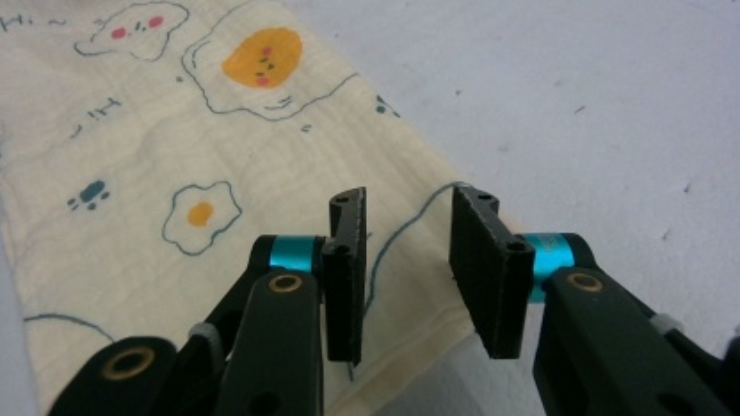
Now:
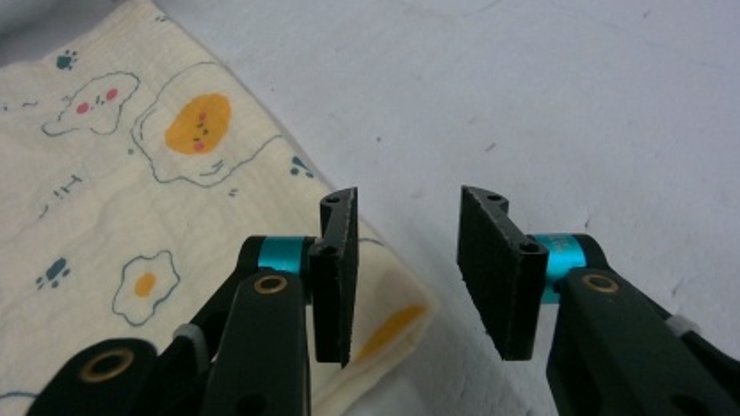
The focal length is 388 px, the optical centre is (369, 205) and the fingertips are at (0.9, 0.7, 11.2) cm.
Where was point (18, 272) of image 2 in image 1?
[47, 191]
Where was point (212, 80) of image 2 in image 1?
[278, 15]
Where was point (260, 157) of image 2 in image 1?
[339, 93]
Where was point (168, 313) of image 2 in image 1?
[229, 245]
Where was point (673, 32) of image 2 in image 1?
out of view
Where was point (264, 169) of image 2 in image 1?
[344, 106]
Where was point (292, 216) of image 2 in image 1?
[377, 155]
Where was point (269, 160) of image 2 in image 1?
[350, 97]
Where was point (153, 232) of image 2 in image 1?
[209, 161]
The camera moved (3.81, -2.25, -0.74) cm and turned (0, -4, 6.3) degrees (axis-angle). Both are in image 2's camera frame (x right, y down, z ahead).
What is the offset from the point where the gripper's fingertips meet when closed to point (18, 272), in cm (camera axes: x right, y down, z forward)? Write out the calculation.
In image 1: (47, 191)
Lens distortion: small
Without the rotation = (47, 191) rotated by (0, 4, -6.3) degrees = (91, 224)
Parallax in x = 91 − 18 = 73 px
Pixels from centre = 91 − 369 = -278 px
Depth = (focal length × move right − pixels from centre × move ahead) ÷ parallax = (388 × 3.81 − (-278) × (-0.74)) ÷ 73 = (1478.28 − 205.72) ÷ 73 = 1272.56 ÷ 73 = 17.4 cm
Right of the camera ≈ -15.9 cm
Down from the camera ≈ 3.0 cm
From the fingertips = (right, down, depth) − fingertips = (-15.9, 3.0, 17.4) − (0.9, 0.7, 11.2) = (-16.8, 2.3, 6.2) cm
Would closing now pinch that exact spot? no
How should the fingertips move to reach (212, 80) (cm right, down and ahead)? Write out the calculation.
In image 1: (278, 15)
Lens distortion: small
Without the rotation = (278, 15) rotated by (0, 4, -6.3) degrees = (286, 27)
Parallax in x = 286 − 212 = 74 px
Pixels from centre = 286 − 369 = -83 px
Depth = (focal length × move right − pixels from centre × move ahead) ÷ parallax = (388 × 3.81 − (-83) × (-0.74)) ÷ 74 = (1478.28 − 61.42) ÷ 74 = 1416.86 ÷ 74 = 19.1 cm
Right of the camera = (x − centre x) × depth ÷ focal length = (212 − 369) × 19.1 ÷ 388 = -7.7 cm
Down from the camera = (y − centre y) × depth ÷ focal length = (80 − 205) × 19.1 ÷ 388 = -6.2 cm
From the fingertips = (right, down, depth) − fingertips = (-7.7, -6.2, 19.1) − (0.9, 0.7, 11.2) = (-8.6, -6.9, 7.9) cm
Would closing now pinch that exact spot? no
